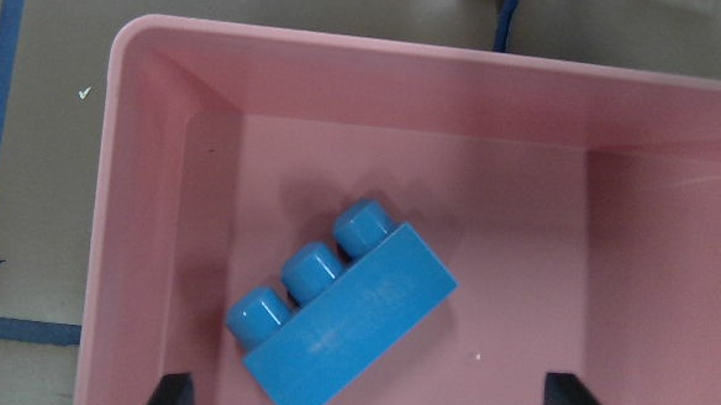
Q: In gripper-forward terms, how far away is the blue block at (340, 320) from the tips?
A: 0.089 m
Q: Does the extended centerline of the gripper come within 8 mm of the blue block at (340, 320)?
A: No
